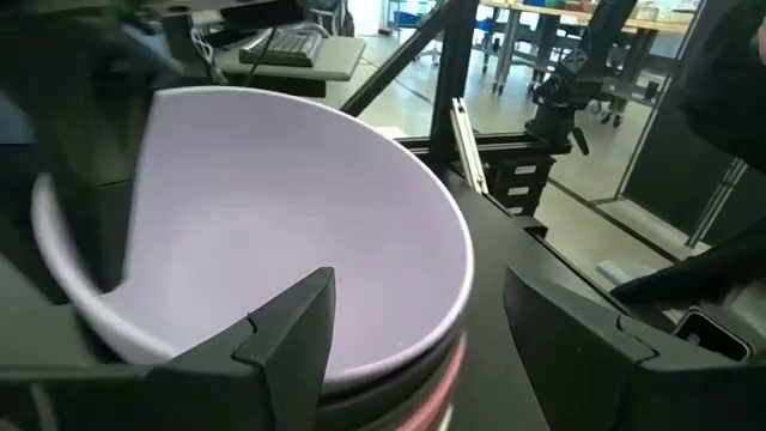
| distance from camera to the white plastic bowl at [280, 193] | 21.1 cm. |
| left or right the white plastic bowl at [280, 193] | Left. |
